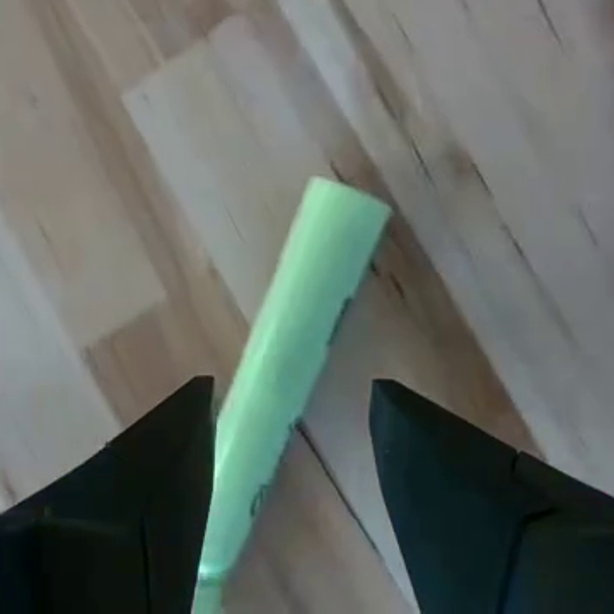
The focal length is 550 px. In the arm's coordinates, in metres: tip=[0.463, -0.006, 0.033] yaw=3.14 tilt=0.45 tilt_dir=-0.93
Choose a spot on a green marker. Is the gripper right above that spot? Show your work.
Green marker: at (341, 215)
Going straight down, the gripper lands at: (313, 400)
Error right in the image: about 0.007 m
Error up in the image: about 0.039 m
Image right, in the arm's axes = (cos(yaw), sin(yaw)) = (cos(3.14), sin(3.14)) = (-1.000, 0.002)
Image up, in the arm's axes = (-sin(yaw), cos(yaw)) = (-0.002, -1.000)
Move = error right * image right + error up * image up = 0.007 * (-1.000, 0.002) + 0.039 * (-0.002, -1.000) = (-0.007, -0.039) m
Goal = tip + move = (0.463, -0.006) + (-0.007, -0.039) = (0.456, -0.045) m
Distance to move = sqrt((-0.007)^2 + (-0.039)^2) = 0.040 m
Lined up (within 0.02 m)? 0.040 >= 0.02, so no
